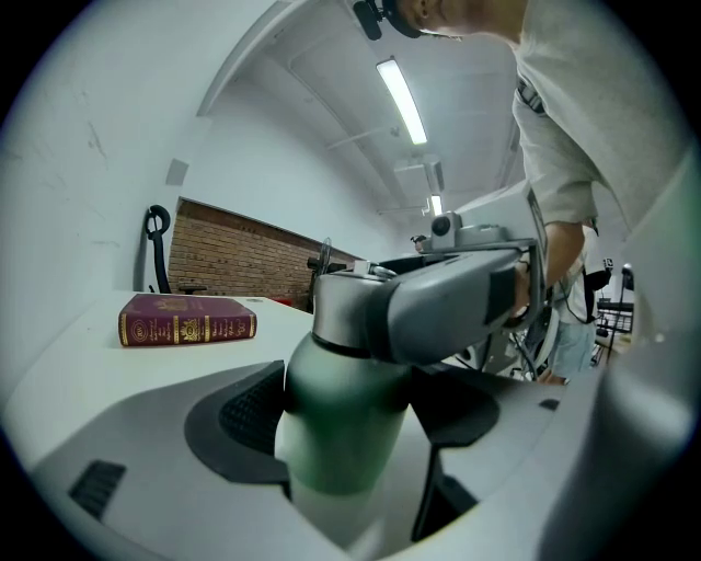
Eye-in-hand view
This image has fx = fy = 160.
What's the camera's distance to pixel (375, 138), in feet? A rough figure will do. 8 ft
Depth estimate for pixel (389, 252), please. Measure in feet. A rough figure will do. 17 ft
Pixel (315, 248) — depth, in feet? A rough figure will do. 9 ft
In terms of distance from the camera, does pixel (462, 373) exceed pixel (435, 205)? No
